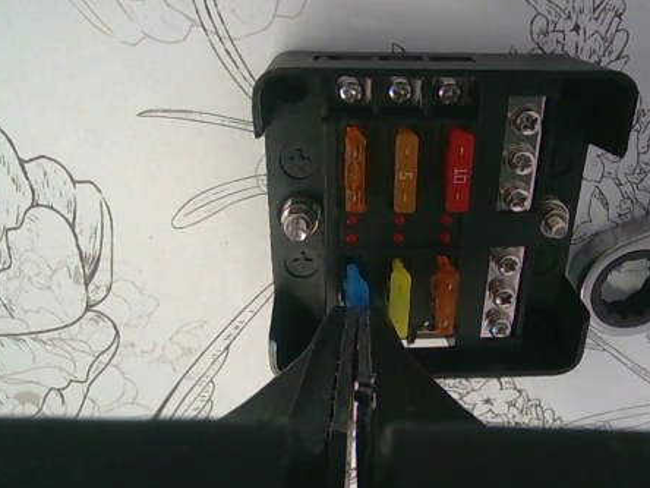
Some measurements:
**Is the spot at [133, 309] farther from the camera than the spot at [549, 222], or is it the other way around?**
The spot at [133, 309].

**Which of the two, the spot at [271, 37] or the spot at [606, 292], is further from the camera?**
The spot at [606, 292].

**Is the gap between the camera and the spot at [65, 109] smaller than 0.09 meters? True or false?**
False.

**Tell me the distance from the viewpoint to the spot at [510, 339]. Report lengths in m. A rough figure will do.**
About 0.16 meters.

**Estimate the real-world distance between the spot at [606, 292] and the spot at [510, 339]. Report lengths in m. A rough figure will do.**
About 0.05 meters.

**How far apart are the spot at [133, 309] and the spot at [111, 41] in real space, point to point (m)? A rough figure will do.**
About 0.08 meters.

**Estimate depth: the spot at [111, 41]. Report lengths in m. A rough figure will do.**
About 0.16 meters.

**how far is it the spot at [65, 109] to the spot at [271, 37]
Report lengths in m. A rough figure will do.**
About 0.06 meters.

